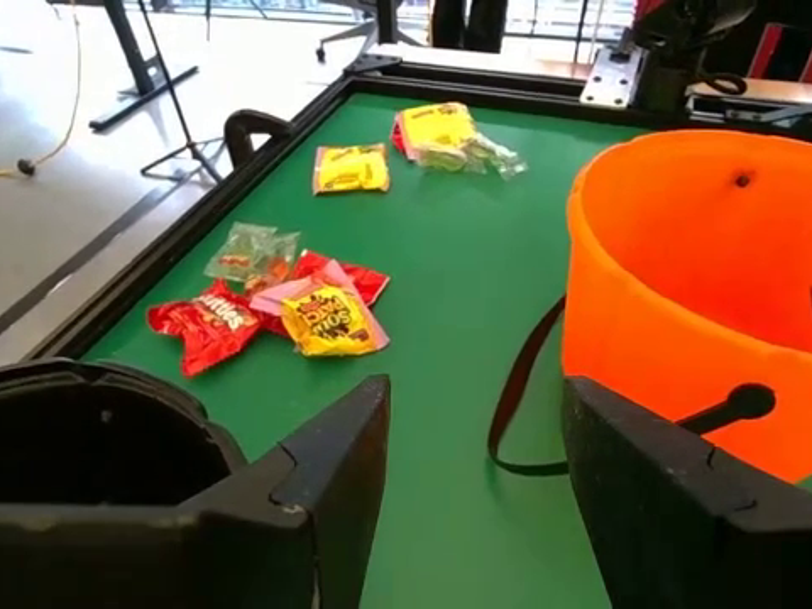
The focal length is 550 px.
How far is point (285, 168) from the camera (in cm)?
56.2
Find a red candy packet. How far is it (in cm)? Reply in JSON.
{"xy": [212, 320], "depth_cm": 38.6}
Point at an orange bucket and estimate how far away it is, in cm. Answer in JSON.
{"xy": [758, 271], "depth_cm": 34.0}
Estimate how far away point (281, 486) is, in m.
0.063
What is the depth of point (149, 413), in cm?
20.5
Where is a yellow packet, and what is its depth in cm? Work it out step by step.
Pixel: (325, 322)
Endpoints: (291, 336), (362, 314)
Span in pixels = sqrt((362 - 291)^2 + (336 - 314)^2) = 74 px
Physical span ≈ 5.1 cm
Depth = focal length * physical span / span in pixels = 550 * 5.1 / 74 = 37.9 cm
